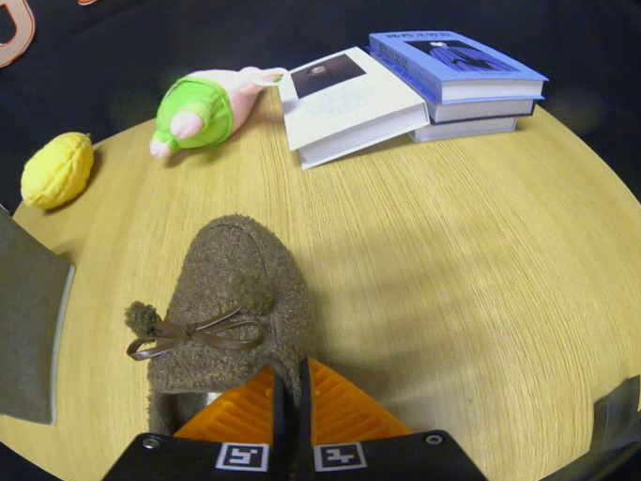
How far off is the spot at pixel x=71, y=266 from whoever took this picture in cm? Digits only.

32.1

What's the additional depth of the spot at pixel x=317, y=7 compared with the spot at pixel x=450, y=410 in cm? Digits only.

27.7

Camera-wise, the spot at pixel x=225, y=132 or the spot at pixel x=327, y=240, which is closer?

spot at pixel x=327, y=240

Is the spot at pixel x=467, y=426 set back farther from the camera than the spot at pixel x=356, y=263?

no

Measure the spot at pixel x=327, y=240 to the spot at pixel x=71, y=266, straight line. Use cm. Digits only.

35.0

